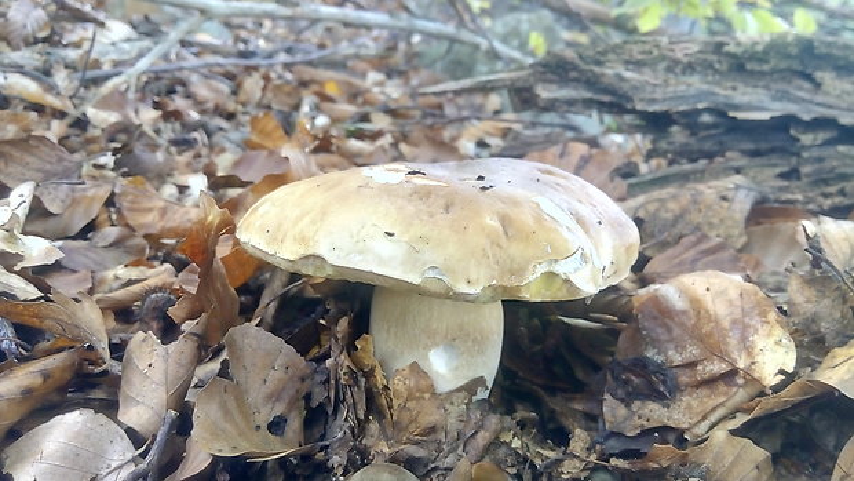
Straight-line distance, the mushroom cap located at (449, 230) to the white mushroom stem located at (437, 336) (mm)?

Approximately 64 millimetres.

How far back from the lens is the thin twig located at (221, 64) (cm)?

Approximately 64.8 centimetres.

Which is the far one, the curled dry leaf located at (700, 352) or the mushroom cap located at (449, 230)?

The curled dry leaf.

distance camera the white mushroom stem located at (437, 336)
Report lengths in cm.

Approximately 34.3 centimetres.

